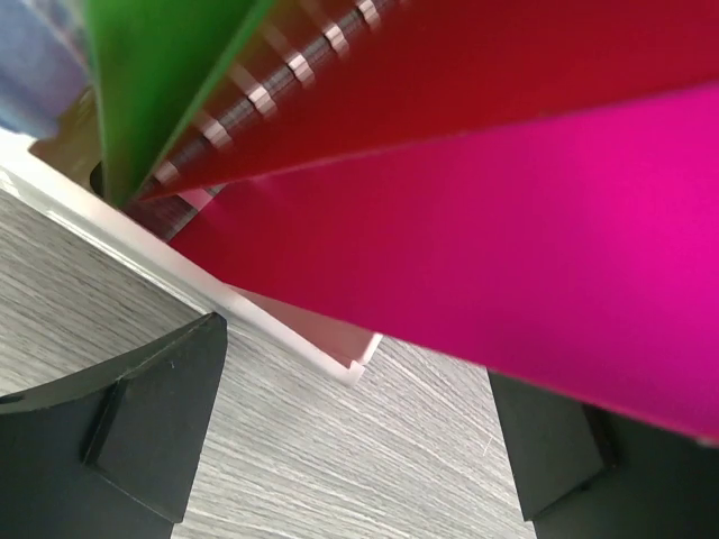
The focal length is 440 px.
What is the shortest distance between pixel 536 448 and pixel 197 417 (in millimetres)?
89

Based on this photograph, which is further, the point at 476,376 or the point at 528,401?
the point at 476,376

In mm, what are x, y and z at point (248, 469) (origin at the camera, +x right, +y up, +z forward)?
(-48, -86, 188)

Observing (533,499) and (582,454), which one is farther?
(533,499)

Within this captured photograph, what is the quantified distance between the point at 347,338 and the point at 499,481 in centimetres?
24.7

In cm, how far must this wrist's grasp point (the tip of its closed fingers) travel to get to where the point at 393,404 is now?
10.3

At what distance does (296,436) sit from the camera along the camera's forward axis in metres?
0.200

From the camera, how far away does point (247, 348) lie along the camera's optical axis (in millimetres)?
183

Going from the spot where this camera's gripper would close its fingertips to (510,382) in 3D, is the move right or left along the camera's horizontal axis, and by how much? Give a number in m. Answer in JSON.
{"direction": "right", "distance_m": 0.044}

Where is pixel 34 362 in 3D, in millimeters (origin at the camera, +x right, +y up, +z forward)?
(-106, -30, 140)

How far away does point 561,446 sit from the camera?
0.090 meters

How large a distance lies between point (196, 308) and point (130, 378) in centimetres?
8.5

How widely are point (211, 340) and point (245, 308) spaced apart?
4.6 cm

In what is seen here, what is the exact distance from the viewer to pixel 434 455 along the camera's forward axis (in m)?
0.257

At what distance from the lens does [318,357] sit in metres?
0.104

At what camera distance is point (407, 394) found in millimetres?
240

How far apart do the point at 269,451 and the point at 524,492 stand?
0.389 feet

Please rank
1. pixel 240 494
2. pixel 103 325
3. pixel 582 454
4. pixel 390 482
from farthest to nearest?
pixel 390 482
pixel 240 494
pixel 103 325
pixel 582 454

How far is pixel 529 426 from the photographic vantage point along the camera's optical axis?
0.349ft

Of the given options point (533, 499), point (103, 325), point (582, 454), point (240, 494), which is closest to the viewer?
point (582, 454)

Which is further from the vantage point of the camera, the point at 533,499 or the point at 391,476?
the point at 391,476

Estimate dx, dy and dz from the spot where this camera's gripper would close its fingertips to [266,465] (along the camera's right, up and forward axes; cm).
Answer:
(-3.9, -6.9, 4.3)

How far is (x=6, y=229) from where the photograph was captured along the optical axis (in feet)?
0.438

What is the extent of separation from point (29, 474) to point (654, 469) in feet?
0.291

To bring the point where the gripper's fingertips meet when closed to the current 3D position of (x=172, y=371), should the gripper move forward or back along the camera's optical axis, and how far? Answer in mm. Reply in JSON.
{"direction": "back", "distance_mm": 43}

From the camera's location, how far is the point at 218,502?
18.1cm

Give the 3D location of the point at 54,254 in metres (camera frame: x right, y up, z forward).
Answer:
(-0.099, 0.005, 0.141)
